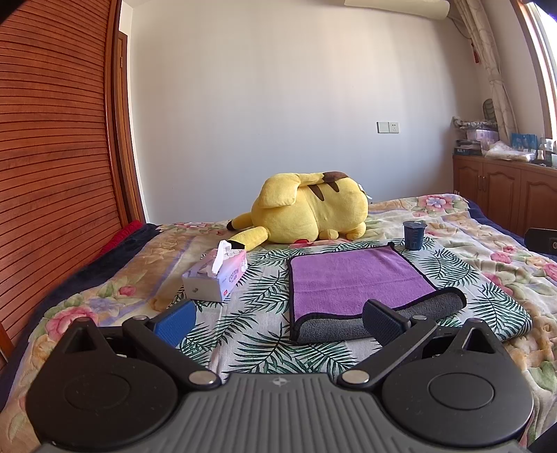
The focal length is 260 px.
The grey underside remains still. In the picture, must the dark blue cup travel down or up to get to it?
down

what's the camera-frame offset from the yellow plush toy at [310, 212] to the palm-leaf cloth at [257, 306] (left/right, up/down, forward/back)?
left 12.9 cm, down 20.2 cm and back 34.5 cm

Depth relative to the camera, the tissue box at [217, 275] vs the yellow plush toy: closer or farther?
closer

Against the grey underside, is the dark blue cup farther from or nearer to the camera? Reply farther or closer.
farther

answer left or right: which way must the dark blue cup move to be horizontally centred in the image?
left

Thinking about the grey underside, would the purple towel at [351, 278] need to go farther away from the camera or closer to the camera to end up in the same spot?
closer

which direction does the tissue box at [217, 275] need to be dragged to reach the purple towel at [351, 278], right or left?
right

